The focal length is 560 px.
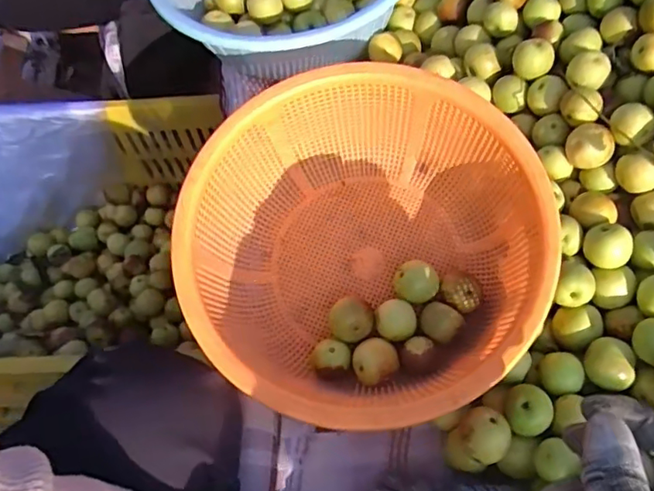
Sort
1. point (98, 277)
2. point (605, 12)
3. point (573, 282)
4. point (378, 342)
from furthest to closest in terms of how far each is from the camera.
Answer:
point (98, 277), point (605, 12), point (378, 342), point (573, 282)

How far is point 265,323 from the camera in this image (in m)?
0.457

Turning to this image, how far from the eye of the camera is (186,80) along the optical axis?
78.2cm

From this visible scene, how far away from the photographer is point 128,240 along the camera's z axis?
0.849 m

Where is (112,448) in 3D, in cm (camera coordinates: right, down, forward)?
(-11.7, 11.1, 31.5)

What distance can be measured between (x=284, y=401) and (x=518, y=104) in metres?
0.321

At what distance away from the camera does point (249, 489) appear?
38.4 cm

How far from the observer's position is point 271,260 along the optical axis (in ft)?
1.590

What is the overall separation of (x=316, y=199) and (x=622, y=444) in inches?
13.11

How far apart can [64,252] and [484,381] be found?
0.726 meters

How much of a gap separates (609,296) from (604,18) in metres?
0.245

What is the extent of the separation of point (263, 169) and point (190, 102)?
33.3 centimetres

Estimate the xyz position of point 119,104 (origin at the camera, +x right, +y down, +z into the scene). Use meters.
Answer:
(-0.274, -0.188, 0.762)

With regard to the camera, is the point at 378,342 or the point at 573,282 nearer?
the point at 573,282

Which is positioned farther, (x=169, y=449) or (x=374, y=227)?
(x=374, y=227)

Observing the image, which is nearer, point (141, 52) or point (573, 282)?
point (573, 282)

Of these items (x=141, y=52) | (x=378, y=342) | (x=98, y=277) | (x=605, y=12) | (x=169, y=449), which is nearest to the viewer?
(x=169, y=449)

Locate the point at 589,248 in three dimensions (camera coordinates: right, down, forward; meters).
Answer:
(0.193, 0.003, 0.397)

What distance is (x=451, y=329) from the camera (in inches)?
16.43

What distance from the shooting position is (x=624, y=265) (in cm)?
39.6

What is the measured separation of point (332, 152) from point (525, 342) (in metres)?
0.241

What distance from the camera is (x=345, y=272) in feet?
1.552

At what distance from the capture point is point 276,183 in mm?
496
